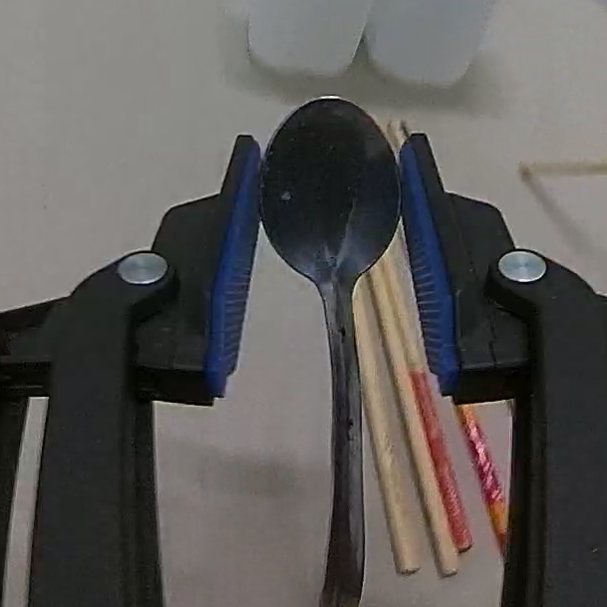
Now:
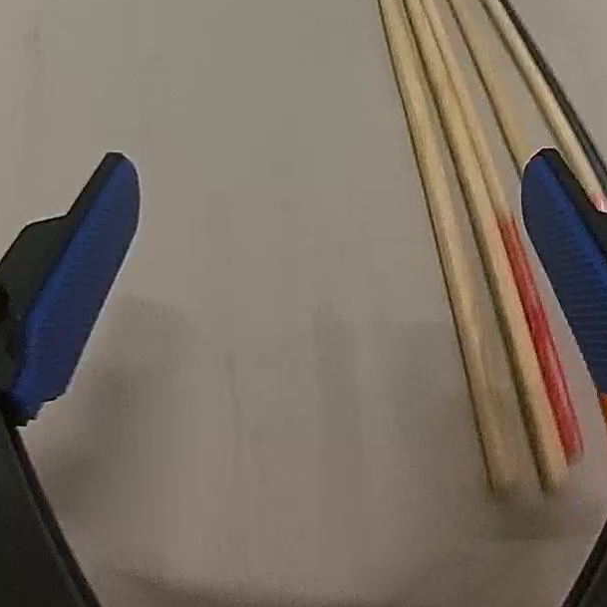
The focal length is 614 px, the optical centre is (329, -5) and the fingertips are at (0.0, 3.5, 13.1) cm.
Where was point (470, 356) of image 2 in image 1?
[383, 473]
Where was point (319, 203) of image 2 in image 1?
[267, 357]
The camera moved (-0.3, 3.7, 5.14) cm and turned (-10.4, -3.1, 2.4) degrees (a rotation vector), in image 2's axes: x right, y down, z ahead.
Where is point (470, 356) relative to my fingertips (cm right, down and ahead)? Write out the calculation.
In image 1: (383, 473)
Lens distortion: significant, but it mostly cancels in the depth
Without the rotation = (383, 473) rotated by (10.4, 3.1, -2.4) degrees = (425, 314)
Shift in x = 425 - 470 = -45 px
Pixels from centre = 425 - 329 = 96 px
Depth = (focal length × move right - pixels from centre × move ahead) / shift = (614 × (-0.3) - 96 × 5.14) / (-45) = (-184.2 - 493.44) / (-45) = -677.64 / (-45) = 15.1 cm
Right of the camera ≈ 4.0 cm
Down from the camera ≈ 10.4 cm
From the fingertips = (right, down, depth) - fingertips = (4.0, 10.4, 15.1) - (0.0, 3.5, 13.1) = (4.0, 6.9, 2.0) cm
Would the fingertips close on that exact spot? no
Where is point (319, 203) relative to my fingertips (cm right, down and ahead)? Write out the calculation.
In image 1: (267, 357)
Lens distortion: too large to triangulate
Depth by eye ≈ 17.7 cm
Right of the camera ≈ -0.3 cm
Down from the camera ≈ 6.3 cm
From the fingertips = (right, down, depth) - fingertips = (-0.3, 6.3, 17.7) - (0.0, 3.5, 13.1) = (-0.3, 2.8, 4.6) cm
Would the fingertips close on that exact spot? no
